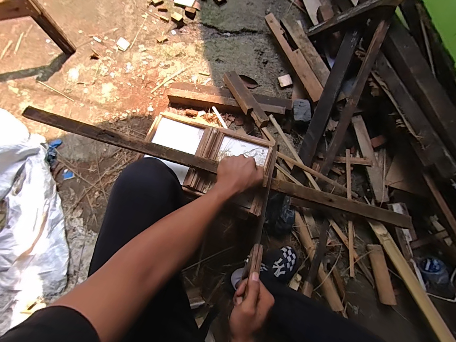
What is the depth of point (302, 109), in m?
0.89
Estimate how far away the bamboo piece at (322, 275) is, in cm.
73.1
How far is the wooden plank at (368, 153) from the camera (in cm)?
82.0
